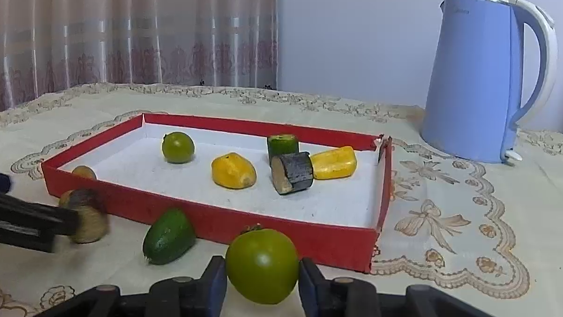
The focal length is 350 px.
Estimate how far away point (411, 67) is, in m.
1.121
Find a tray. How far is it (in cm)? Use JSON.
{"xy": [309, 235], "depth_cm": 22.3}
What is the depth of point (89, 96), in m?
0.724
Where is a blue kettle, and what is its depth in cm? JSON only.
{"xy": [473, 79], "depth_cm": 38.9}
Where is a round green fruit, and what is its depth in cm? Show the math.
Pixel: (263, 265)
Endpoints: (262, 229), (262, 304)
Span in pixels = 304 - 229 = 75 px
True span: about 3.1 cm
Depth = focal length * true span / span in pixels = 350 * 3.1 / 75 = 14.5 cm
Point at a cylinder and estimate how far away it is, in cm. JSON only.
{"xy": [86, 219], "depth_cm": 23.5}
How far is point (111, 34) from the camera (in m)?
1.016
